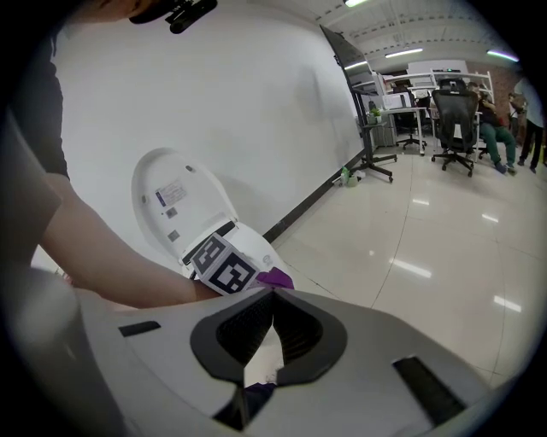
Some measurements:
Input: How far back from the lens is point <318, 227>?
(A) 1669 millimetres
(B) 671 millimetres
(C) 1059 millimetres
Output: C
Input: How far is point <371, 159> from where the picture was taken?
(A) 1388 millimetres
(B) 5850 millimetres
(C) 12009 millimetres
(D) 2850 millimetres
Output: A
Input: Nearer to camera: point <165, 193>, or point <292, 142>?
(A) point <292, 142>
(B) point <165, 193>
Output: B
Input: Need to know the nearer one: point <241, 120> or point <272, 222>.
(A) point <241, 120>
(B) point <272, 222>
Output: A
Input: What depth would a depth sensor at the camera report for point <158, 257>?
(A) 1570 millimetres
(B) 2864 millimetres
(C) 861 millimetres
(D) 472 millimetres
Output: D
